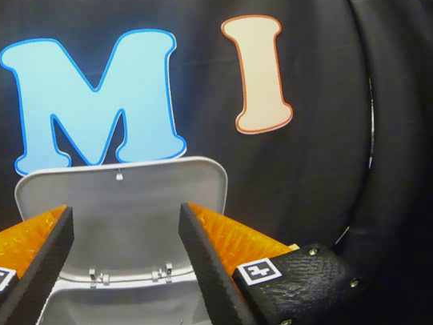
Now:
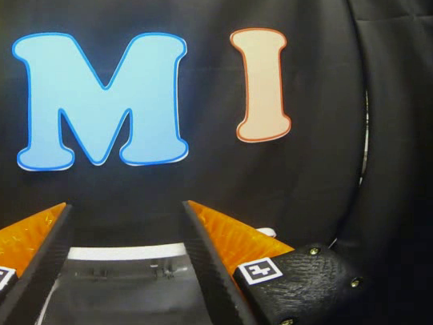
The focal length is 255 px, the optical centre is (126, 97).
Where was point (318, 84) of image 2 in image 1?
[317, 69]
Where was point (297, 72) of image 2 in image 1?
[295, 58]
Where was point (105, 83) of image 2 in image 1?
[94, 85]
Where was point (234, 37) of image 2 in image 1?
[226, 26]
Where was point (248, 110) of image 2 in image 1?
[246, 101]
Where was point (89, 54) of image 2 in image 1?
[76, 57]
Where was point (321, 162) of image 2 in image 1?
[327, 149]
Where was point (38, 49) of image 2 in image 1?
[25, 56]
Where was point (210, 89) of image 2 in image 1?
[204, 82]
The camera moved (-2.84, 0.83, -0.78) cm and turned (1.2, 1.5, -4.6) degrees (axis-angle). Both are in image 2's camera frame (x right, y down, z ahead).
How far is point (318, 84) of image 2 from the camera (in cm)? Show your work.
Match in image 1: (317, 69)
Lens distortion: too large to triangulate
Estimated depth ~ 54.1 cm
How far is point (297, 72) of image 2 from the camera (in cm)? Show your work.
Match in image 1: (295, 58)
Lens distortion: too large to triangulate
Estimated depth ~ 53.6 cm
